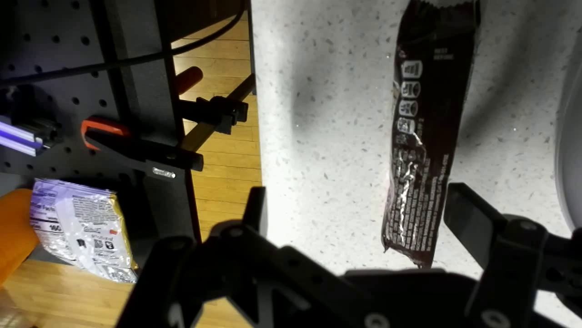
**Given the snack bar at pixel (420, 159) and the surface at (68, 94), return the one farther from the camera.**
the surface at (68, 94)

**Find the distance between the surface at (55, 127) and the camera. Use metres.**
about 0.297 metres

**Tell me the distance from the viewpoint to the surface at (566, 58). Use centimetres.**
about 14.9 centimetres

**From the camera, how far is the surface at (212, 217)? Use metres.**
about 1.420 metres

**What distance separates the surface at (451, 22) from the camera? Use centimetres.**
about 13.5 centimetres

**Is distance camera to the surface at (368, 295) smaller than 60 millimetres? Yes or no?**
no

